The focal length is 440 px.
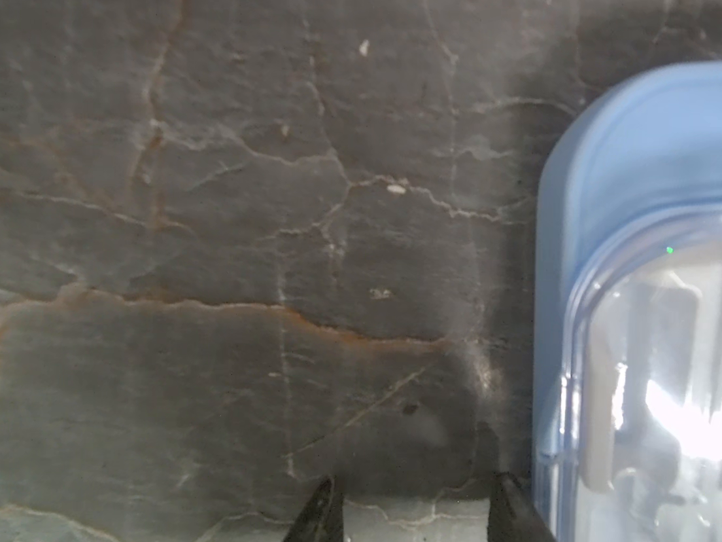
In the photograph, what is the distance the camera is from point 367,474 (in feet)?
0.316

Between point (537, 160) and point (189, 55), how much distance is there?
61 millimetres

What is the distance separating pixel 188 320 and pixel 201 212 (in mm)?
19

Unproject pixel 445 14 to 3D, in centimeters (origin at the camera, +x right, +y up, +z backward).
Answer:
(1.4, 4.0, -7.0)

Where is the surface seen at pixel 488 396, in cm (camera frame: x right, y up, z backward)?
(2.7, -2.5, -9.1)

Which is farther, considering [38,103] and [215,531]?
[215,531]

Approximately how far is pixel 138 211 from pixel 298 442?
51 mm

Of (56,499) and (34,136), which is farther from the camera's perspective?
(56,499)

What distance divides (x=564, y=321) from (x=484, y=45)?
0.152 feet

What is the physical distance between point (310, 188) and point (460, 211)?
1.07 inches

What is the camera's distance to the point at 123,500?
98mm

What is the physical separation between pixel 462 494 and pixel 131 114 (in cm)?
9.5

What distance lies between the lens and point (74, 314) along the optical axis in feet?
0.282

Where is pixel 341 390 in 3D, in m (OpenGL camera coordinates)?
(-0.003, -0.022, -0.090)

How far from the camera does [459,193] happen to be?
0.078 metres

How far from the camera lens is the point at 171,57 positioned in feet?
0.240

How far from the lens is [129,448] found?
0.309 ft

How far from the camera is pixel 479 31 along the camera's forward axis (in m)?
0.071

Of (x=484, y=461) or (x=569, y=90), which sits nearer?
(x=569, y=90)

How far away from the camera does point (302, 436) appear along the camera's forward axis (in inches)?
3.68

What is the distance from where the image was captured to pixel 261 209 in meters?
0.080
